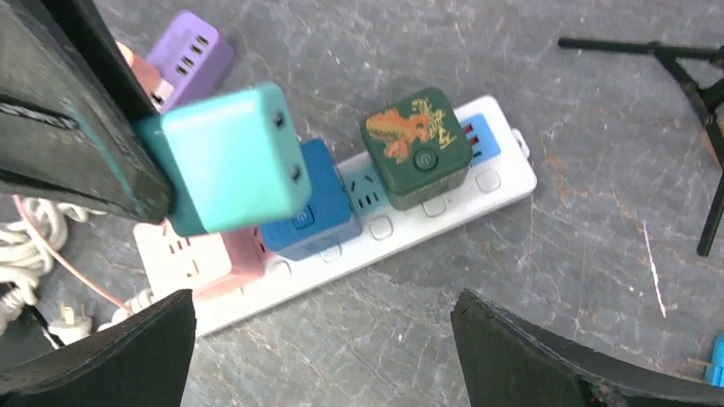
- If the two were slid sideways, each keeping its distance from the camera, until they overlapped in the picture, which of the blue cube at column 326, row 225 or the teal plug at column 223, row 144 would be partly hidden?
- the blue cube
- To touch the teal plug at column 223, row 144, would the camera have to travel farther than the blue cube at column 326, row 225 is from it?
- no
- Compared with the blue cube at column 326, row 225, does the teal plug at column 223, row 144 have more room between it and the photo's top edge?
- no
